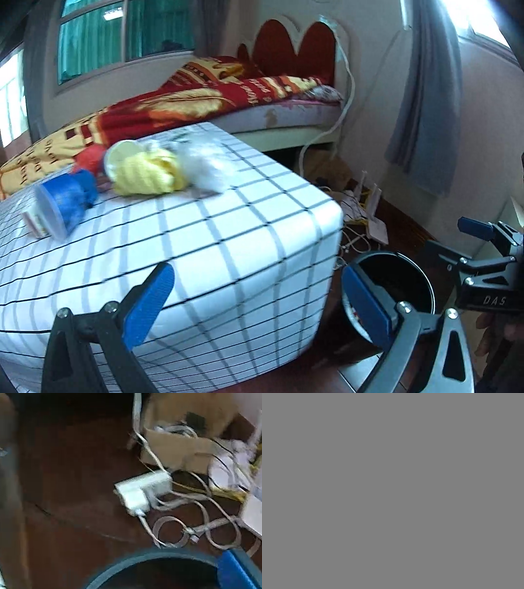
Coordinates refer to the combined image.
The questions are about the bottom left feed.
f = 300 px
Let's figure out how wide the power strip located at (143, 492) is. about 0.087 meters
